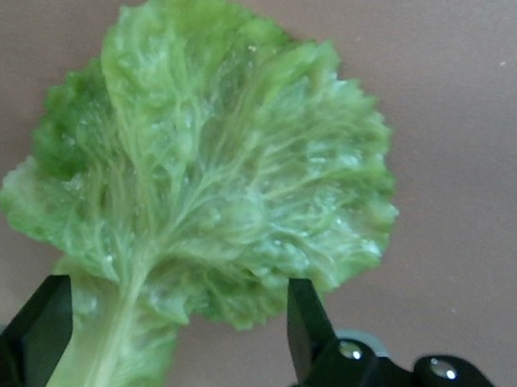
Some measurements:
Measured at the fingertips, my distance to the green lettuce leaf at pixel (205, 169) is 5.4 cm.
